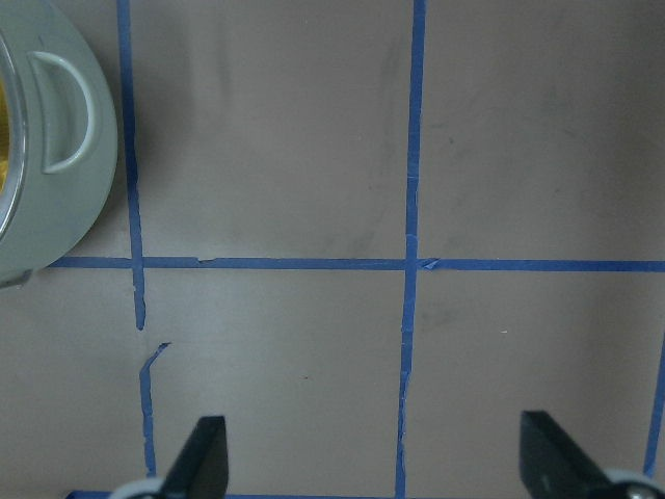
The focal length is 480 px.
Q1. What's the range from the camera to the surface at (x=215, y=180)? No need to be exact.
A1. Roughly 41 cm.

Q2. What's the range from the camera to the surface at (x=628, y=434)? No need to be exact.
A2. Roughly 45 cm.

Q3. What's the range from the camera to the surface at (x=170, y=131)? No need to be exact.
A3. Roughly 41 cm.

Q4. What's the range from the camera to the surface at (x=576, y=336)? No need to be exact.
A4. Roughly 43 cm.

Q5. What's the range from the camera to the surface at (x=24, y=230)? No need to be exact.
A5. Roughly 31 cm.

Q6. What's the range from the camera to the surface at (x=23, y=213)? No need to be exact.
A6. Roughly 30 cm.

